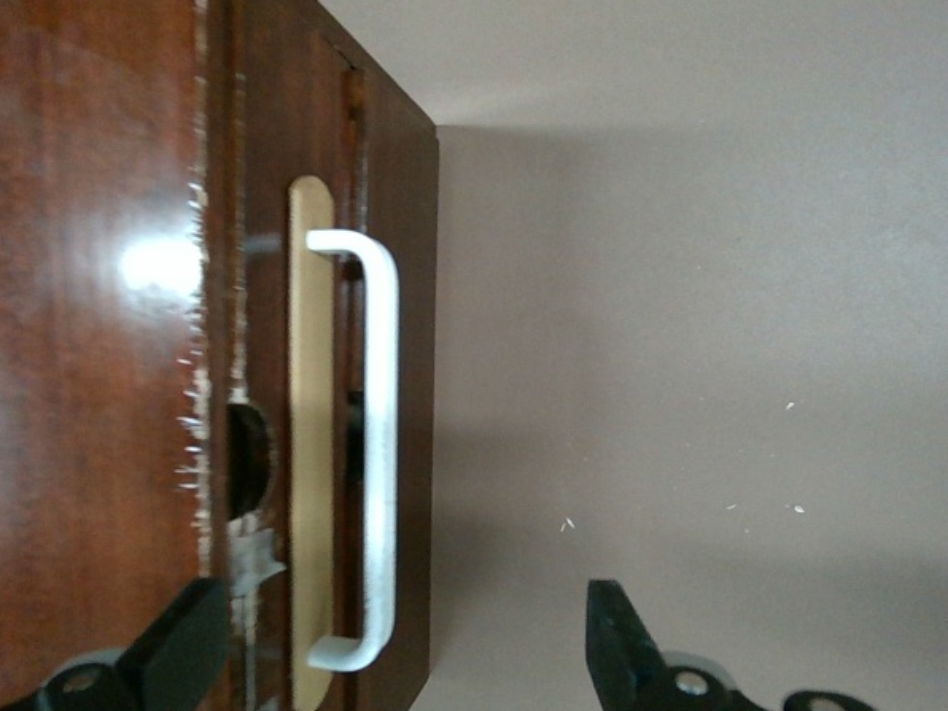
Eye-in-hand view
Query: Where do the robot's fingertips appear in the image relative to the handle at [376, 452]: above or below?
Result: Below
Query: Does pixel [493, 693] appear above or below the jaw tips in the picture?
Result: Below
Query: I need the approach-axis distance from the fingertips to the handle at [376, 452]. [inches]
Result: Approximately 2.4 in
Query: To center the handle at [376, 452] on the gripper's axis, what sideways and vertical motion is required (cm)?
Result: 1.4 cm left, then 3.1 cm up
